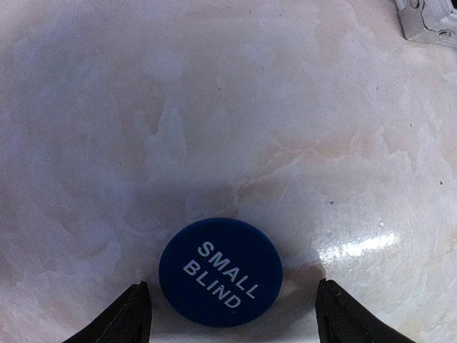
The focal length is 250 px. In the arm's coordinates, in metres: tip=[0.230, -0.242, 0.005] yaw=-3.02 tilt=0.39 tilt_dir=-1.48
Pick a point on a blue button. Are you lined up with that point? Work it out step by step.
Blue button: pixel (221, 268)
Spot straight below the gripper: (232, 296)
Error right in the image ~ -0.004 m
Error up in the image ~ 0.015 m
Image right, in the arm's axes = (cos(yaw), sin(yaw)) = (cos(-3.02), sin(-3.02)) = (-0.993, -0.121)
Image up, in the arm's axes = (-sin(yaw), cos(yaw)) = (0.121, -0.993)
Move = error right * image right + error up * image up = -0.004 * (-0.993, -0.121) + 0.015 * (0.121, -0.993) = (0.006, -0.014) m
Target = tip + move = (0.230, -0.242) + (0.006, -0.014) = (0.236, -0.256) m
Length of the move = sqrt(0.006**2 + (-0.014)**2) = 0.015 m
Lined up (within 0.02 m)? 0.015 < 0.02, so yes
